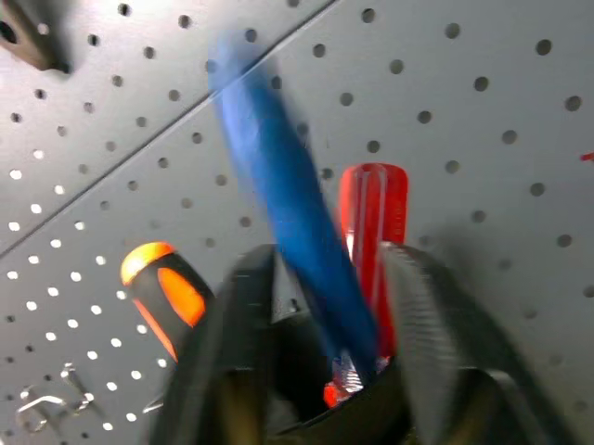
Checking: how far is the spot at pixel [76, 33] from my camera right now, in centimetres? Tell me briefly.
Seen from the camera, the spot at pixel [76, 33] lies at a depth of 23 cm.
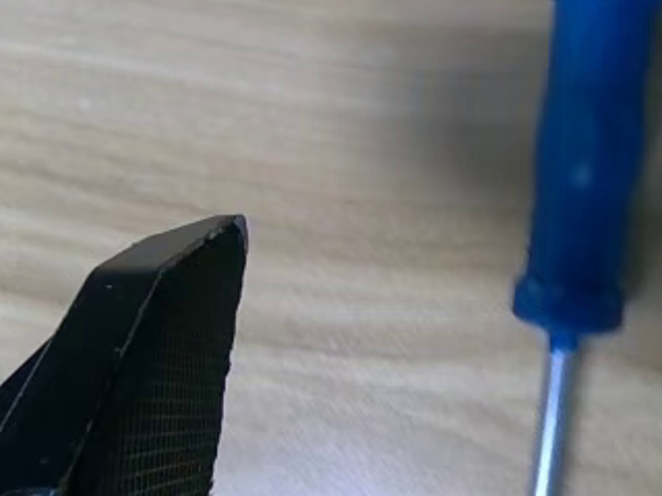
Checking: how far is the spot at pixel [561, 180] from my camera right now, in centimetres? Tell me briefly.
Seen from the camera, the spot at pixel [561, 180] lies at a depth of 14 cm.
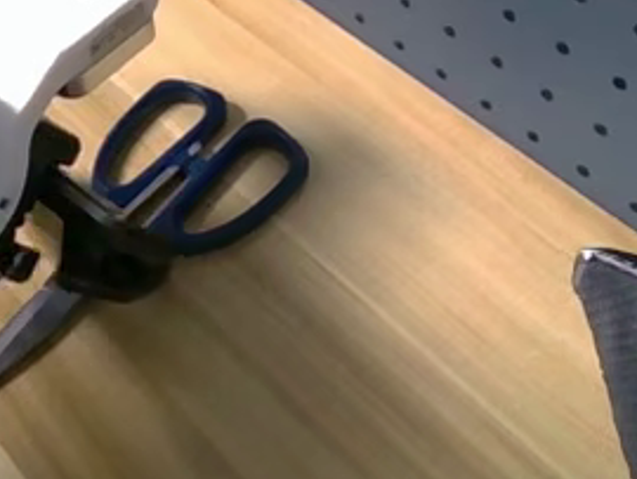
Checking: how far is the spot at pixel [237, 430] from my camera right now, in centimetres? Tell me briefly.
Seen from the camera, the spot at pixel [237, 430] lies at a depth of 35 cm.
